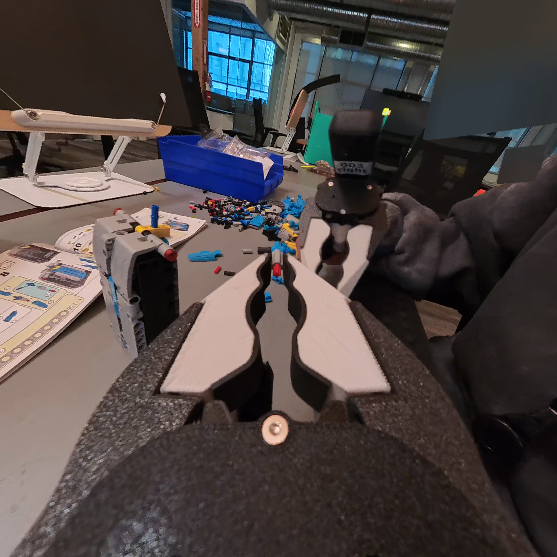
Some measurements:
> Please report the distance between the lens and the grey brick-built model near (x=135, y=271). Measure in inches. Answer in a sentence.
Measured from the camera, the grey brick-built model near (x=135, y=271) is 6.0 inches away.
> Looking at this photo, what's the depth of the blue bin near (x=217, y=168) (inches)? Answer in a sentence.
The distance from the camera to the blue bin near (x=217, y=168) is 22.9 inches.
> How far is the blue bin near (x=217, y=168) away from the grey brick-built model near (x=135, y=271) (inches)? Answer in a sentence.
Going straight from the blue bin near (x=217, y=168) to the grey brick-built model near (x=135, y=271) covers 20.1 inches.
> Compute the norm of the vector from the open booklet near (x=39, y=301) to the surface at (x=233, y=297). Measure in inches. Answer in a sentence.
Going straight from the open booklet near (x=39, y=301) to the surface at (x=233, y=297) covers 9.6 inches.
